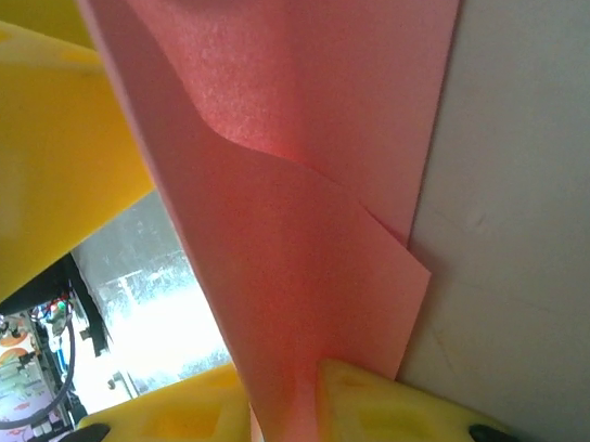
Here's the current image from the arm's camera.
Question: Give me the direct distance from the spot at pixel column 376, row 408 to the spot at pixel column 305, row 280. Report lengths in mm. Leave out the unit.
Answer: 25

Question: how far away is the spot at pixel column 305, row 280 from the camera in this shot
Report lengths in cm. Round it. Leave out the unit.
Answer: 8

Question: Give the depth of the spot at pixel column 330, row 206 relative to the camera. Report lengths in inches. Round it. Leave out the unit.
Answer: 3

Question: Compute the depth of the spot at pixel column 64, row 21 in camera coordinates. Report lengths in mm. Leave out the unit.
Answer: 99

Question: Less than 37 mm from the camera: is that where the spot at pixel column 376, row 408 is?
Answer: No.

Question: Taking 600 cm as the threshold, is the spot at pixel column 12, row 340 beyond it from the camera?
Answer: No.

